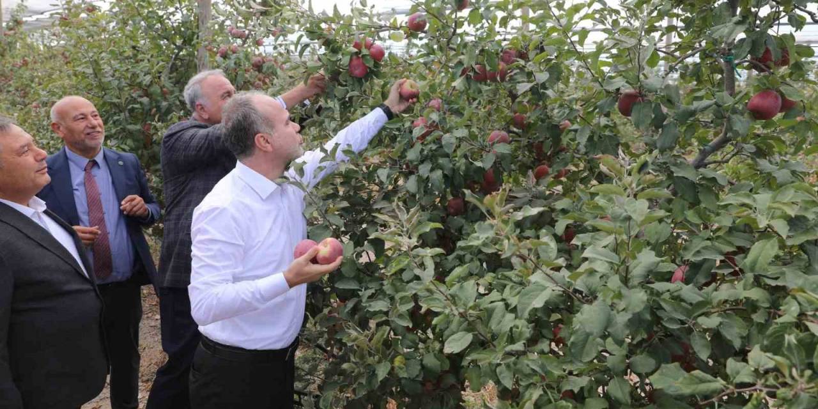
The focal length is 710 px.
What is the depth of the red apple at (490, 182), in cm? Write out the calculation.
Opposite edges: (489, 168), (489, 193)
Real span: about 8.5 cm
Span in the image = 193 - 168 = 25 px
Depth = focal length * real span / span in the image = 710 * 8.5 / 25 = 241.4 cm
